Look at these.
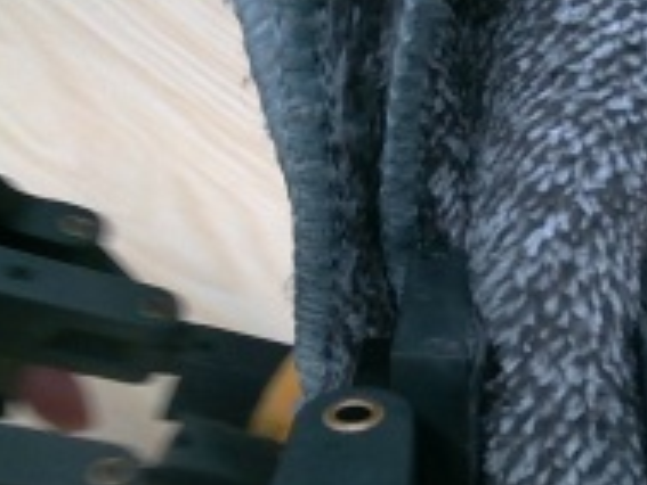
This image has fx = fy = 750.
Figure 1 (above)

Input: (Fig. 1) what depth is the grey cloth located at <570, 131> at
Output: Approx. 7.8 cm.
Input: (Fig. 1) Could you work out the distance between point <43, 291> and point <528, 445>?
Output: Approx. 9.9 cm.
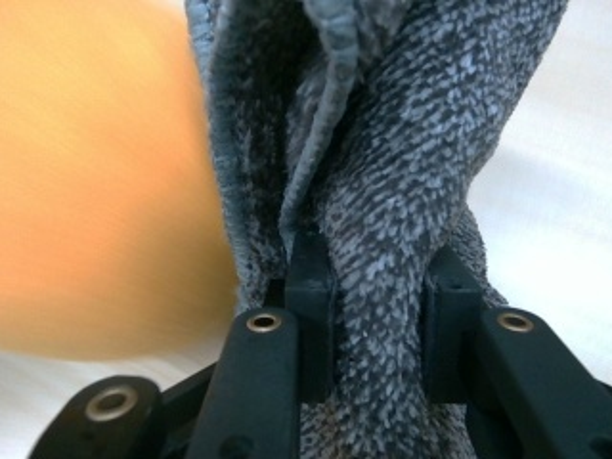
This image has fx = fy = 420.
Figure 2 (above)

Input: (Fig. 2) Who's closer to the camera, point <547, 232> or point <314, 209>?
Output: Point <314, 209>.
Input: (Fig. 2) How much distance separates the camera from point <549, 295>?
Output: Approx. 17.5 cm.
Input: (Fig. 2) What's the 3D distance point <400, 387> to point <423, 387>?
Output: Approx. 0.7 cm.
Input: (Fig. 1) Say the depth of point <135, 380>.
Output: Approx. 15.3 cm.
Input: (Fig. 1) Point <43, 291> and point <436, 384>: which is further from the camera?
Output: Point <43, 291>.
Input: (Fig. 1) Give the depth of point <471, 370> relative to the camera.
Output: Approx. 7.1 cm.
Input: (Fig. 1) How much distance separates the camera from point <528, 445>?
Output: Approx. 7.2 cm.
